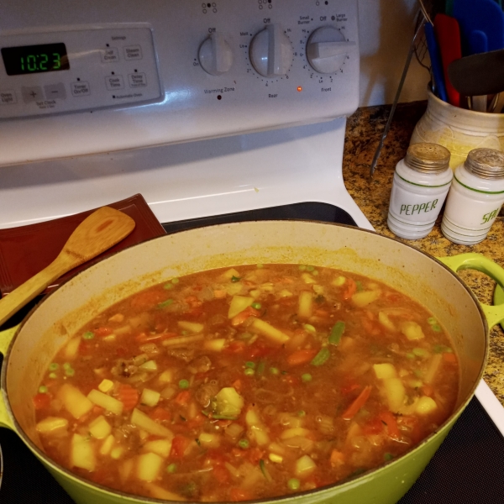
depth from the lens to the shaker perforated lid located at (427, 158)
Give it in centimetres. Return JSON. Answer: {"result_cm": 83.3}
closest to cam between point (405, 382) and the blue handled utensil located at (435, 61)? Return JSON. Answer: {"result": "point (405, 382)"}
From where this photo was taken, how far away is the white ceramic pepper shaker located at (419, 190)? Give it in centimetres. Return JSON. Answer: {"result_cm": 85.0}
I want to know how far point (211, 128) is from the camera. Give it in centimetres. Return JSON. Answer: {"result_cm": 81.0}
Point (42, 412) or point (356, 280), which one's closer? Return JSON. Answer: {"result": "point (42, 412)"}
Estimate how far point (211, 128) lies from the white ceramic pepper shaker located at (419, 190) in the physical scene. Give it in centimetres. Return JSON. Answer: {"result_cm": 23.8}
